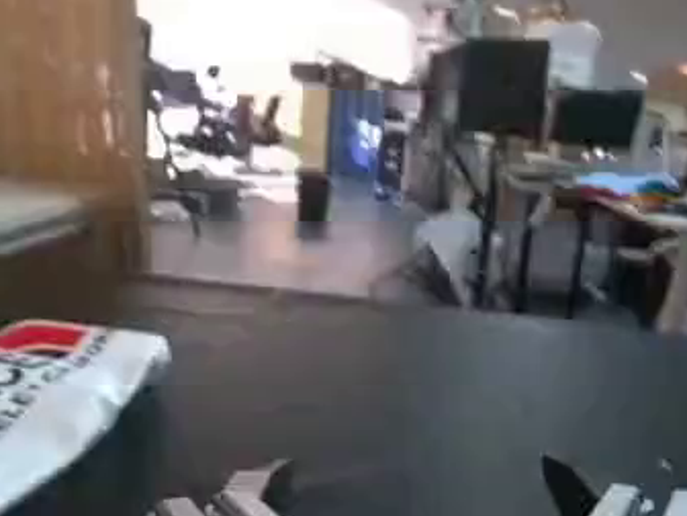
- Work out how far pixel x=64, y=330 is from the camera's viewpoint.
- That's 54.6 cm.
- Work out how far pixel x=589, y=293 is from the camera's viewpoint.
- That's 409.9 cm.
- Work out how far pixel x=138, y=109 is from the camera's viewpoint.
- That's 126.5 cm.
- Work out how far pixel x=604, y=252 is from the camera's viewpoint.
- That's 421.7 cm.
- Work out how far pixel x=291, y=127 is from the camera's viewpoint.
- That's 651.3 cm.
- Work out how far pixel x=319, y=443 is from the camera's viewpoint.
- That's 45.6 cm.
